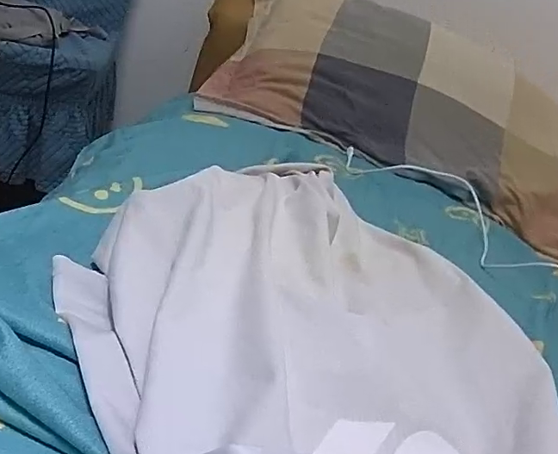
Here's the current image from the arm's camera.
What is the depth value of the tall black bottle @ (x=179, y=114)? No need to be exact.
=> I can't tell, because I don't see any tall black bottle.
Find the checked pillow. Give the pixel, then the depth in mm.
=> (x=406, y=96), 1047 mm
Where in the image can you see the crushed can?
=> I can't tell, because I don't see any crushed can.
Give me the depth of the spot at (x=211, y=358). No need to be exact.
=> From the viewpoint of this photo, the spot at (x=211, y=358) is 306 mm away.
